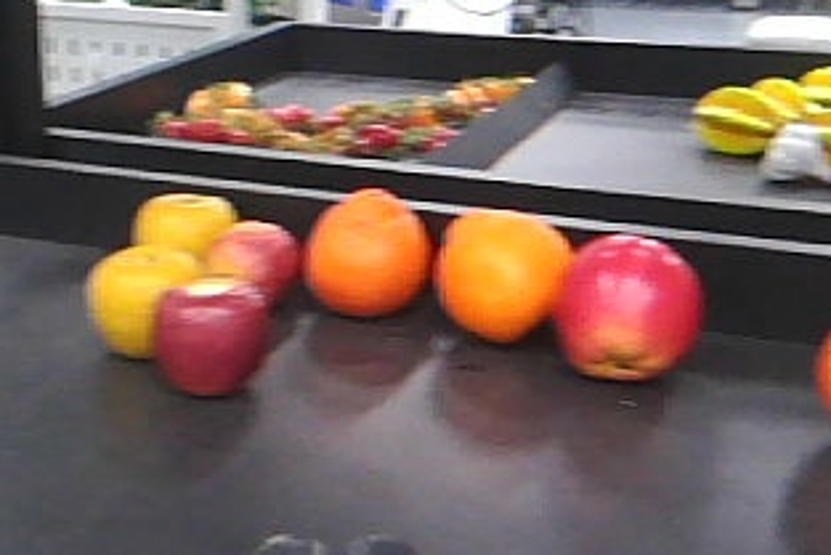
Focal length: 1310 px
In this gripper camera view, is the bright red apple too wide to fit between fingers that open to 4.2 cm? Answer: yes
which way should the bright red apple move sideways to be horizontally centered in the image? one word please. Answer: left
